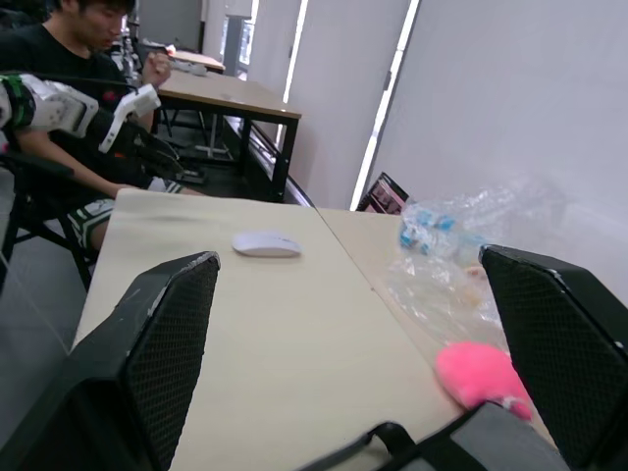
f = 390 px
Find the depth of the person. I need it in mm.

About 1014 millimetres

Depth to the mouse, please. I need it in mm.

About 611 millimetres

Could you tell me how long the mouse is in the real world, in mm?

About 111 millimetres

